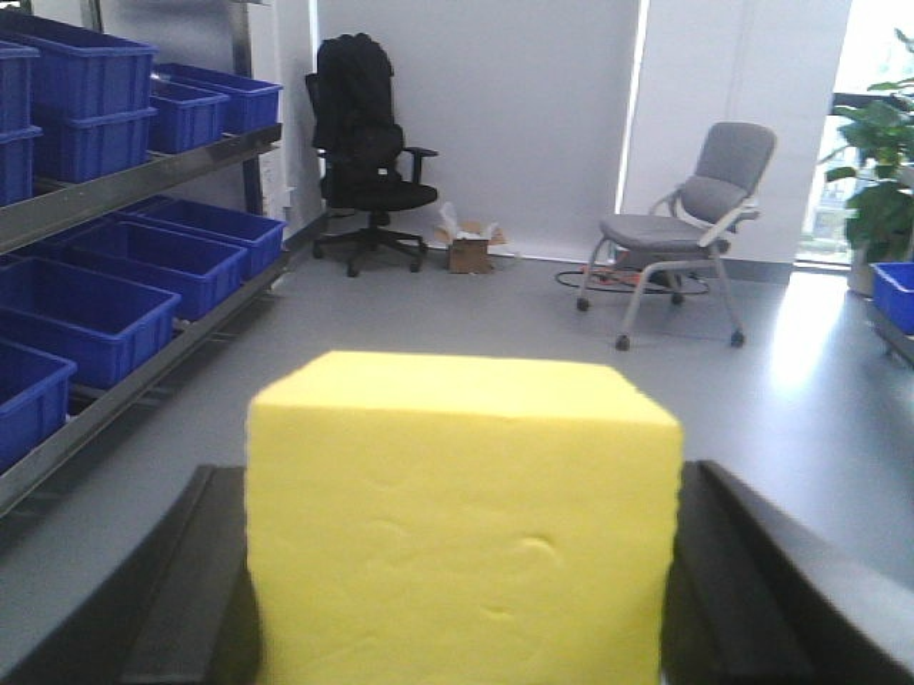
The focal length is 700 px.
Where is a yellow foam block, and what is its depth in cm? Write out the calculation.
Position in the image: (464, 530)
Opposite edges: (247, 518), (676, 518)
Size in the image = 676 - 247 = 429 px
Actual size ≈ 5.2 cm
Depth = focal length · actual size / size in the image = 700 · 5.2 / 429 = 8.5 cm
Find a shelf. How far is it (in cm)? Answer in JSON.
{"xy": [159, 171], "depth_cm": 200.7}
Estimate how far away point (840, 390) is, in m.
2.565
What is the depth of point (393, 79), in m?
3.753
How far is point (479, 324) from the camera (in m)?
2.985
